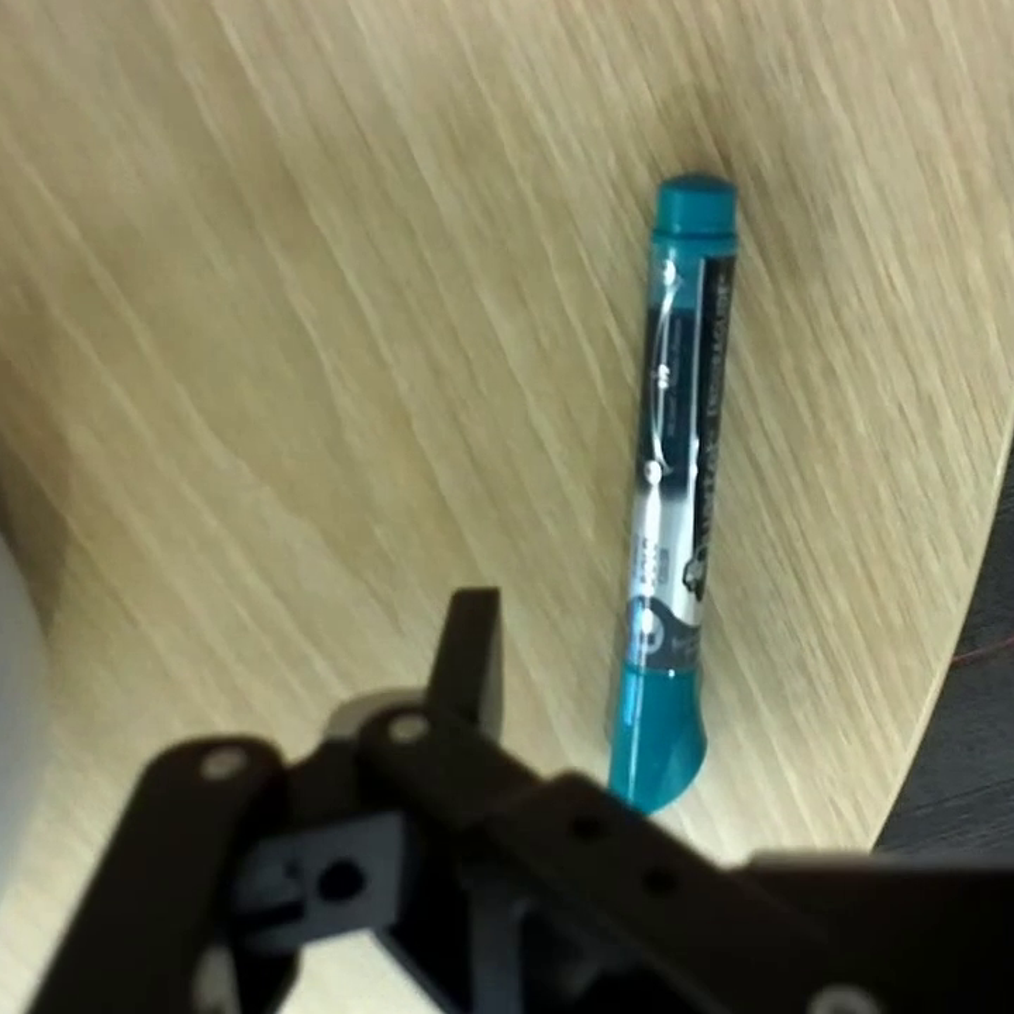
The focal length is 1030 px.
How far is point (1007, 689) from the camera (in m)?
1.044
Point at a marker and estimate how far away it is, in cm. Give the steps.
Position in the image: (659, 734)
Edge pixels: (636, 490), (713, 496)
Size in the image = sqrt((713 - 636)**2 + (496 - 490)**2) = 77 px
Actual size ~ 1.5 cm
Depth = focal length * actual size / size in the image = 1030 * 1.5 / 77 = 20.1 cm
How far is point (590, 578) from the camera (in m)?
0.226
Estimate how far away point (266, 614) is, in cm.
23.3
